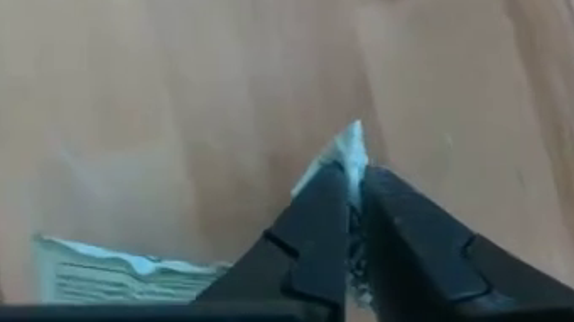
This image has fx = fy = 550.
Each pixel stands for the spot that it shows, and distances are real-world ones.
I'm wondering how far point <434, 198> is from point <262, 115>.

4.1 cm

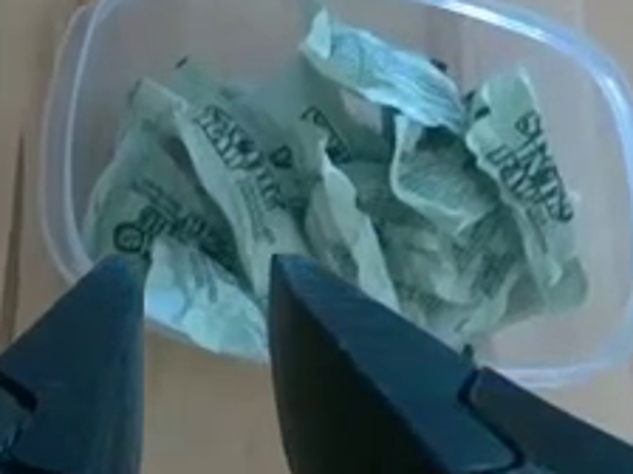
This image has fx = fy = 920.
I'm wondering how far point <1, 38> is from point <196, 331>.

11.3 cm

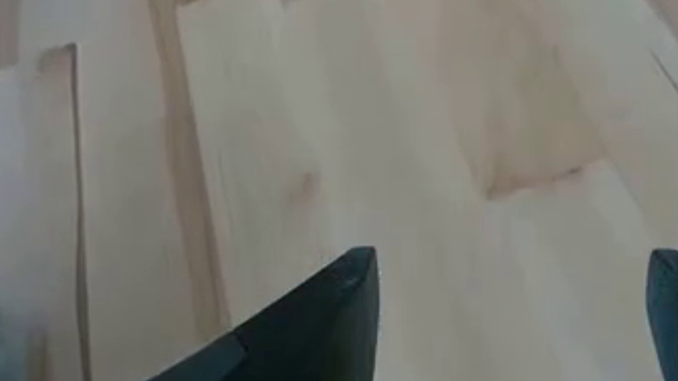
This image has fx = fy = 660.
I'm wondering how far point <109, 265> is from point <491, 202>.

12.8 cm

